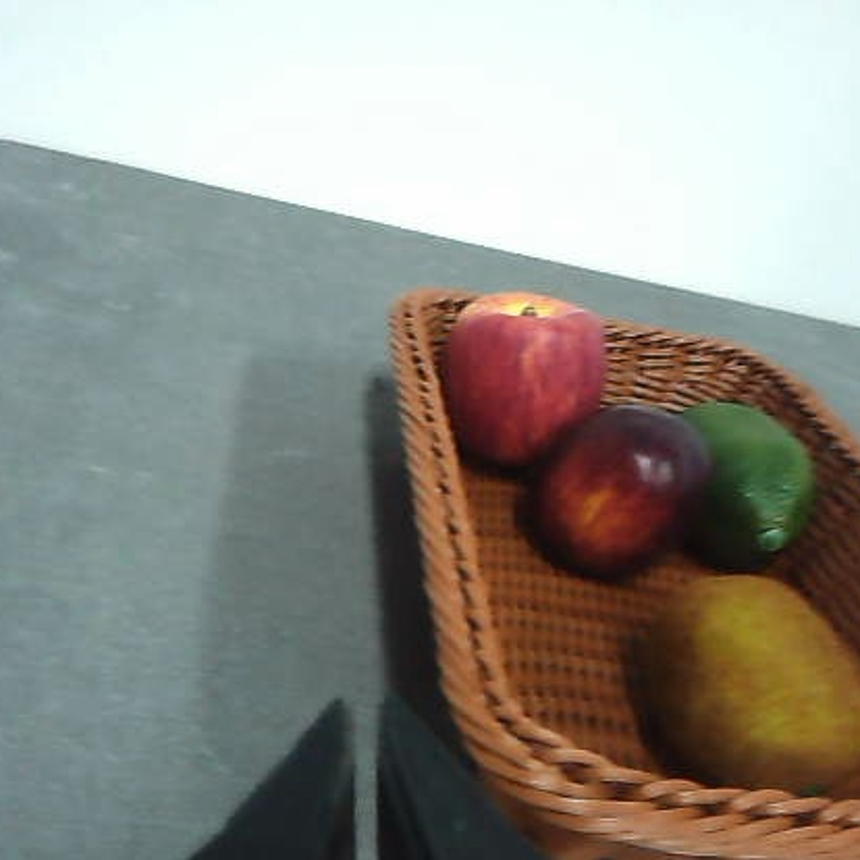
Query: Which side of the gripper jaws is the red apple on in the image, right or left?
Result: Right.
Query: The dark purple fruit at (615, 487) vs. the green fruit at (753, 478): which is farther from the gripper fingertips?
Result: The green fruit.
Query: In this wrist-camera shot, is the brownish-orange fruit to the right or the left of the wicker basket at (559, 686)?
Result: Right.
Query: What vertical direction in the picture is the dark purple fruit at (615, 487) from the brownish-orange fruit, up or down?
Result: Up.
